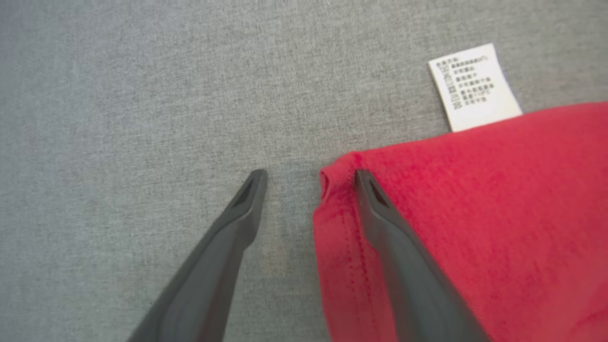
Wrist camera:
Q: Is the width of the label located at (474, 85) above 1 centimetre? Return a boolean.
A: True
